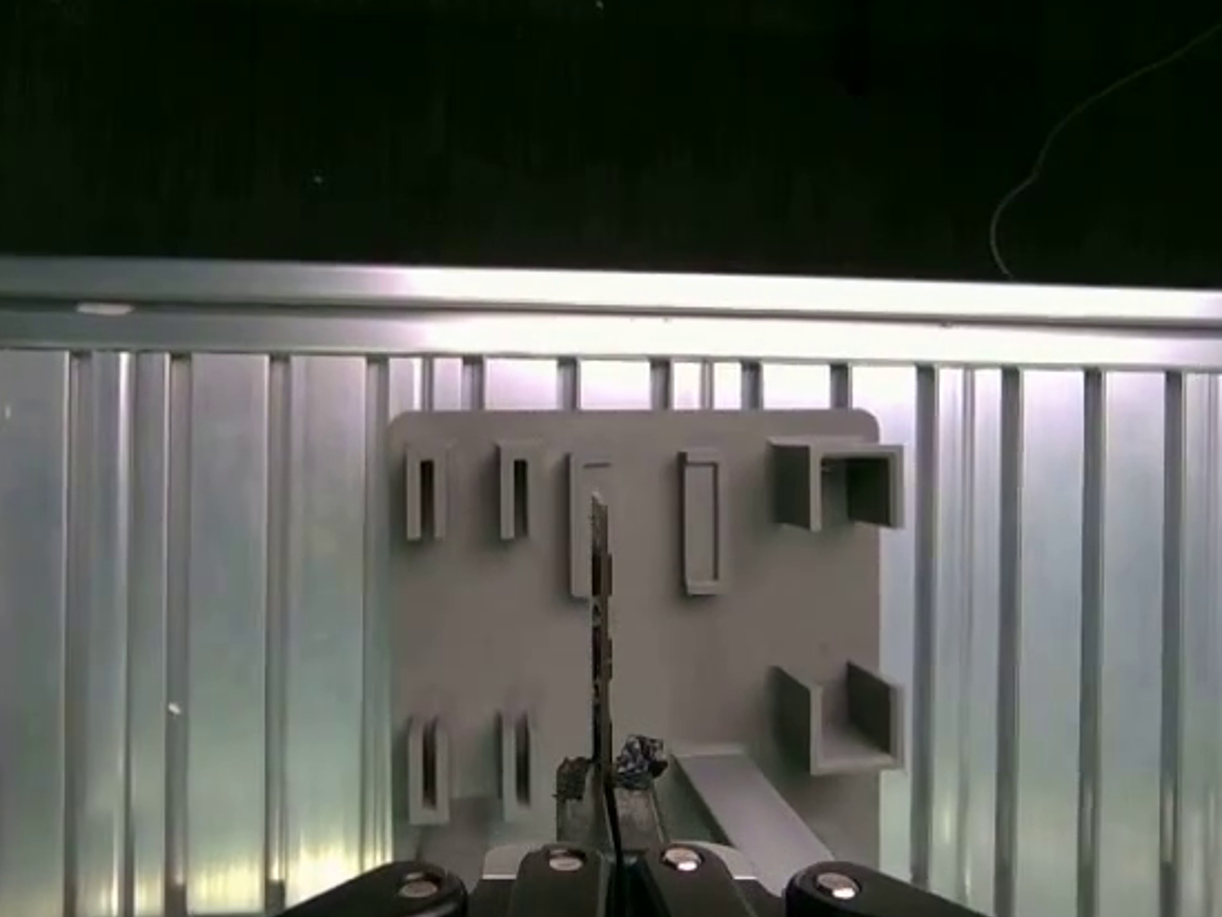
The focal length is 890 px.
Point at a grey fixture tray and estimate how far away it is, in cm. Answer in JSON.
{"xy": [744, 515], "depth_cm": 37.1}
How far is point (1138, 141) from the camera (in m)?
1.270
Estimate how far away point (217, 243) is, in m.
1.141
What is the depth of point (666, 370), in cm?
37.9
